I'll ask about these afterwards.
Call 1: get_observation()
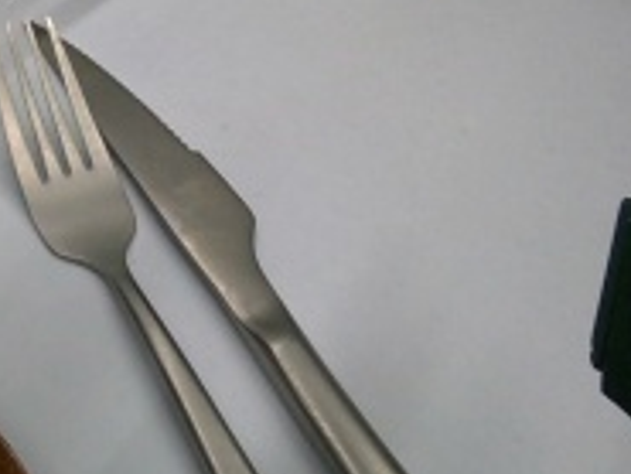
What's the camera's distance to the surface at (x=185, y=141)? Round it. Approx. 20 cm
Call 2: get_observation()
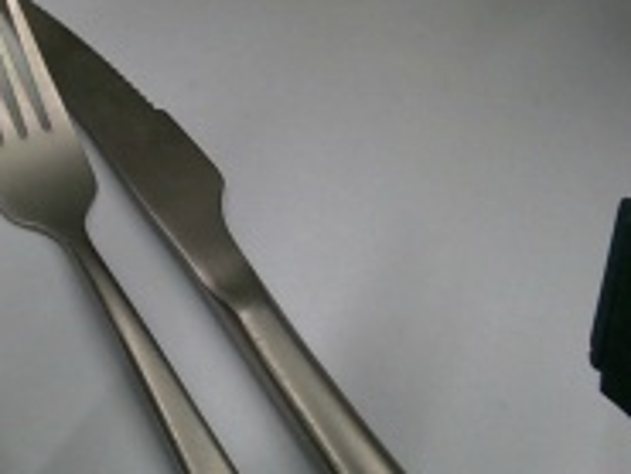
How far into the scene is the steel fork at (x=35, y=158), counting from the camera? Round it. Approx. 16 cm
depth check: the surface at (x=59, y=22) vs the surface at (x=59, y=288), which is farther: The surface at (x=59, y=22)
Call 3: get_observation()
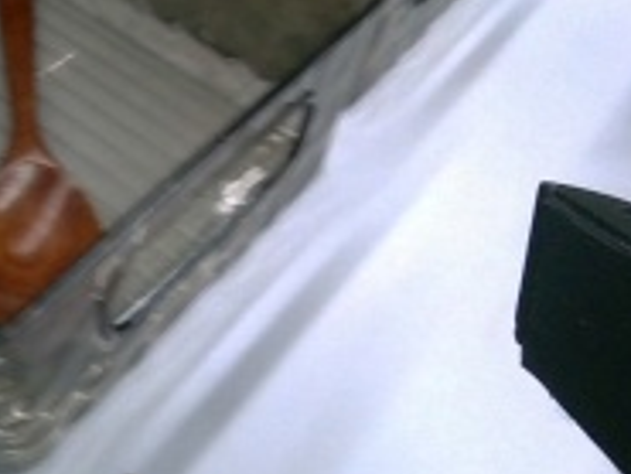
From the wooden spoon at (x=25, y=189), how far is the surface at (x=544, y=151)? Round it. Approx. 19 cm
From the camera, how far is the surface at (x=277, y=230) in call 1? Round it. Approx. 19 cm
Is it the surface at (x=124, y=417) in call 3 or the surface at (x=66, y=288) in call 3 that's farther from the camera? The surface at (x=124, y=417) in call 3
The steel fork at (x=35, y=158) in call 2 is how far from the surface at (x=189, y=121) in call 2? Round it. Approx. 4 cm
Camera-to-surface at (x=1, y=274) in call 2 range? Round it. Approx. 15 cm
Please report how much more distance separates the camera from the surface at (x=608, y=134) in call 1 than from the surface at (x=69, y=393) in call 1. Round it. Approx. 9 cm
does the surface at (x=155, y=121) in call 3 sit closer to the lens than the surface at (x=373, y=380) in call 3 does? No
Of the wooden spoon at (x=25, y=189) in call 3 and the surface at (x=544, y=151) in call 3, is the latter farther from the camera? Yes
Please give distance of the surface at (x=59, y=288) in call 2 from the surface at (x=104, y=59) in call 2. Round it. Approx. 7 cm
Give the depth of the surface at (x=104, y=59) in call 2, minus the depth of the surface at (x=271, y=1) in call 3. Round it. -5 cm
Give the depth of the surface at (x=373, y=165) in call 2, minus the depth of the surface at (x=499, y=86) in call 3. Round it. -12 cm
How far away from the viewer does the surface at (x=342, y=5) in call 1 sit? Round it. Approx. 25 cm
